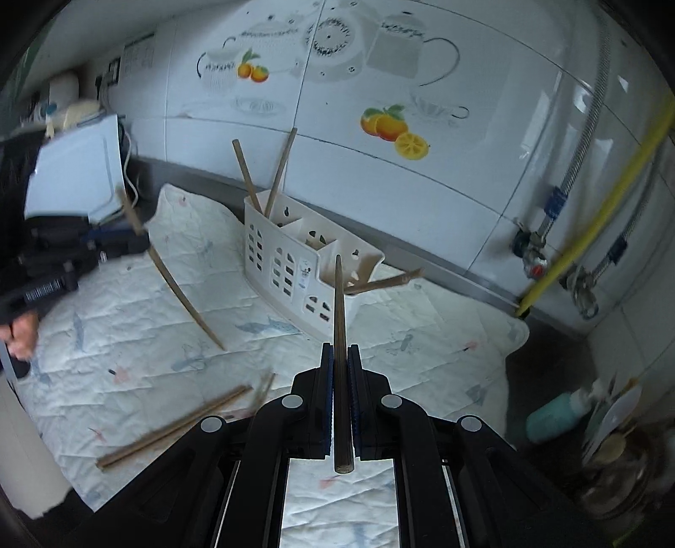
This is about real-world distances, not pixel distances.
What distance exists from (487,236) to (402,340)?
0.684 feet

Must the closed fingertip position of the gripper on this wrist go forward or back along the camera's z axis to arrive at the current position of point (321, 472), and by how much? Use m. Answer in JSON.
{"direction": "forward", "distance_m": 0.104}

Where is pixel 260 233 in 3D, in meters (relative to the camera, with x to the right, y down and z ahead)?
(-0.099, -0.069, 0.322)

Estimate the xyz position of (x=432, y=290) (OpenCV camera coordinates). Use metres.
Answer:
(0.147, 0.006, 0.382)

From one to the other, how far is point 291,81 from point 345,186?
0.187 meters

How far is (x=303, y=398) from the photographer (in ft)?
0.250

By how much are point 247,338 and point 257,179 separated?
0.883 ft

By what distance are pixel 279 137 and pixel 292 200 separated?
0.116 metres

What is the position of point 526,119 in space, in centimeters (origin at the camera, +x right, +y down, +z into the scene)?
(24.0, -21.2, 21.0)

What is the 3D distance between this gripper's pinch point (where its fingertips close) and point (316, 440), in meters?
0.068

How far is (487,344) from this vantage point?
401mm

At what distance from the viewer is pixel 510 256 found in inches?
13.15

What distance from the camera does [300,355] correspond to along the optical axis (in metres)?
0.339

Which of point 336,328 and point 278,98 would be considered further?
point 278,98

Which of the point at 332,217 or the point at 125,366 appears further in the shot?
the point at 332,217

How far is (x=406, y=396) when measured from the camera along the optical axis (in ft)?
1.065

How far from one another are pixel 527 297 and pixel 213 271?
1.739ft

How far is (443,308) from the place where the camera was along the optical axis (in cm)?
39.3

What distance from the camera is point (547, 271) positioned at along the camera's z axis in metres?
0.309

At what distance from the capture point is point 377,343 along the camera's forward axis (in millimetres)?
382

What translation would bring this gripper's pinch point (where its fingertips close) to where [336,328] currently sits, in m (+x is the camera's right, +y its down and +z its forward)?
(-0.002, -0.014, 0.012)

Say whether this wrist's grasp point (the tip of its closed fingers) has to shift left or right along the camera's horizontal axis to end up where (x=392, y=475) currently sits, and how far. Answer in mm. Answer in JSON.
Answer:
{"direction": "right", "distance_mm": 64}

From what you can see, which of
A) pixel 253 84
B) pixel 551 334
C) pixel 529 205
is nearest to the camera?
pixel 529 205

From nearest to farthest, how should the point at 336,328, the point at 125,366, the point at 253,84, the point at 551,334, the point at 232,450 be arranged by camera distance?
the point at 232,450 → the point at 336,328 → the point at 125,366 → the point at 253,84 → the point at 551,334

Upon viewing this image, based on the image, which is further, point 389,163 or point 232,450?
point 389,163

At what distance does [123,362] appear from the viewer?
25.0 centimetres

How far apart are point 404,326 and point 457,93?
0.360 metres
